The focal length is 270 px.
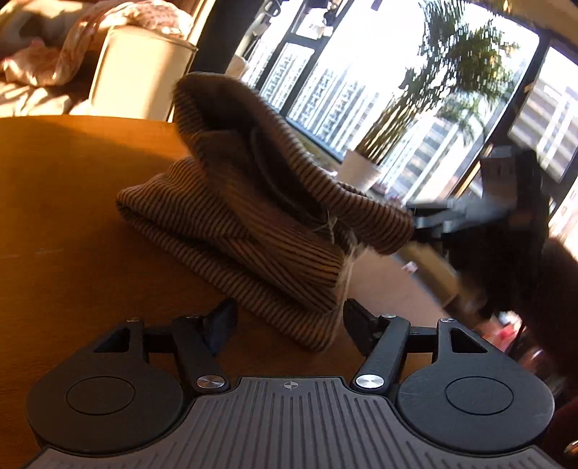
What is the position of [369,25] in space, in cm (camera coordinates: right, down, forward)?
(78.8, -210.2, 194.9)

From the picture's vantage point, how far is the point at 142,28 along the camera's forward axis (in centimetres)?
42.5

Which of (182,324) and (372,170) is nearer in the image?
(182,324)

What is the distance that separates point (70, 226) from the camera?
14.9cm

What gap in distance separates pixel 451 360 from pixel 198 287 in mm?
156

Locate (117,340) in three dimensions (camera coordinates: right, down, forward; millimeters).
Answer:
(-62, 37, 78)

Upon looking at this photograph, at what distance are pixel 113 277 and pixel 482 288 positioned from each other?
0.314 m

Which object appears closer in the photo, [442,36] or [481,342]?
[481,342]

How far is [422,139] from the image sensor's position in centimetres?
186.3

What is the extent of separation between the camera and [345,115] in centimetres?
243.7

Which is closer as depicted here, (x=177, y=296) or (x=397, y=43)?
(x=177, y=296)

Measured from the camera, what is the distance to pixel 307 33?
8.128 ft

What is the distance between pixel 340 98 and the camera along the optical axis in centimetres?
243.2

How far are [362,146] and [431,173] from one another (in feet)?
2.003

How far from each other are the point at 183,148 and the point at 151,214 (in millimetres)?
196

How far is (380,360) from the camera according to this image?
7.2 centimetres

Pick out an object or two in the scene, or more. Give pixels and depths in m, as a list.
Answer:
- potted palm (361, 170): 1.787 m
- brown striped garment (253, 217): 0.153 m
- wooden table (72, 217): 0.155 m

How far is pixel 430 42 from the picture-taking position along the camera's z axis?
1409mm
